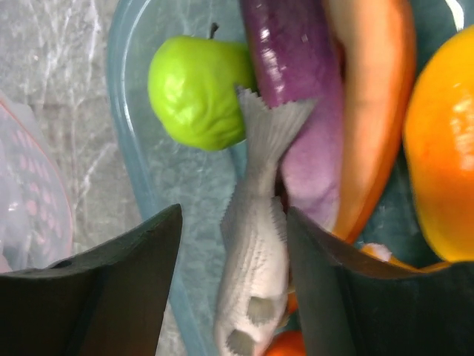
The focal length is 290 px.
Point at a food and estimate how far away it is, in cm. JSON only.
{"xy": [438, 140], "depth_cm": 13.4}
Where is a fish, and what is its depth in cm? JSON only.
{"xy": [252, 293], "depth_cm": 18.0}
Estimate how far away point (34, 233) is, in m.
0.525
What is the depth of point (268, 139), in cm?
15.3
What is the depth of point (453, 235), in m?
0.142
